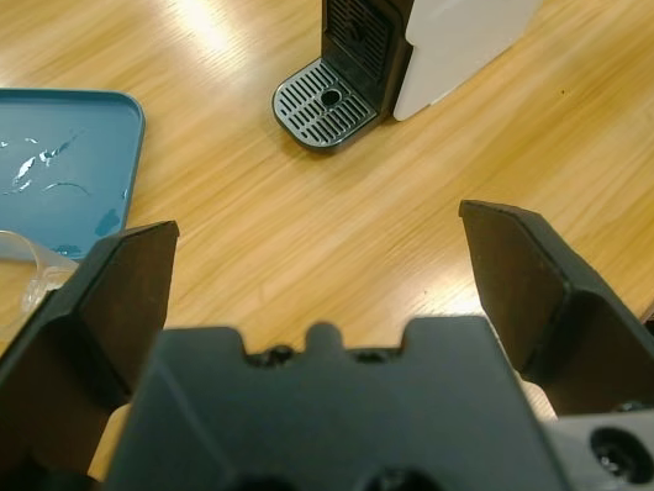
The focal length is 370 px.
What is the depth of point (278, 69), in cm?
38.1
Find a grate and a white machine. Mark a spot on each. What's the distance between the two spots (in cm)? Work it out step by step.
Grate: at (318, 107), depth ~ 34.0 cm
White machine: at (425, 4), depth ~ 22.7 cm
Difference across the image ~ 6.8 cm
Depth difference = 34.0 - 22.7 = 11.3 cm
Straight-line distance = sqrt(difference across the image**2 + depth difference**2) = sqrt(6.8**2 + 11.3**2) = 13.2 cm
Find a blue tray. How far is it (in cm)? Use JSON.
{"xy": [30, 163], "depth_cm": 34.4}
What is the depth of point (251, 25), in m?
0.397
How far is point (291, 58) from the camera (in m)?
0.385
